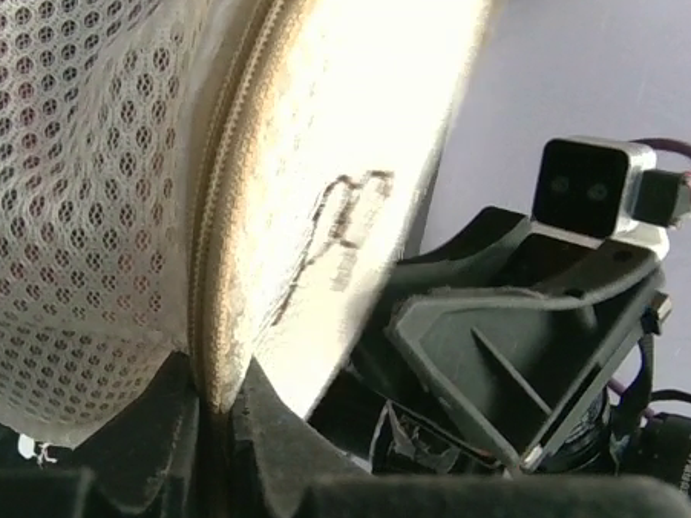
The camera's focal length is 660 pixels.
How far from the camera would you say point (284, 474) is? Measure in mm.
~77 mm
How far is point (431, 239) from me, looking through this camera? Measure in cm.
~77.6 cm
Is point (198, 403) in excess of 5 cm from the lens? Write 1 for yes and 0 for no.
1
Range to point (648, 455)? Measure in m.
~0.313 m
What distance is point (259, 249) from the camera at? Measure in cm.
~10.6 cm
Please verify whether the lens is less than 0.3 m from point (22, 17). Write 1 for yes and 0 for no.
1
